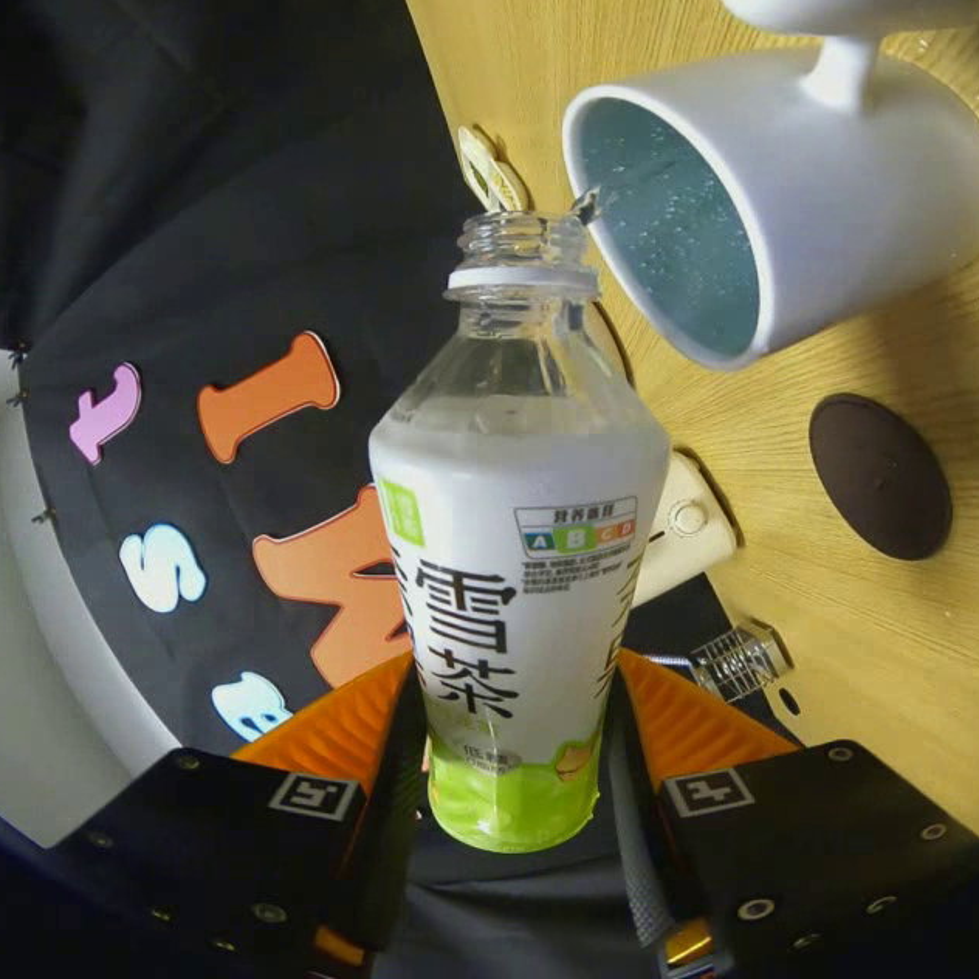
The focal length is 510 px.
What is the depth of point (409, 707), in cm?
11.1
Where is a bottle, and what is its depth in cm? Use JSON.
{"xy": [516, 592], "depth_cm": 8.4}
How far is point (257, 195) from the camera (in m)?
0.864
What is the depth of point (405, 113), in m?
0.838
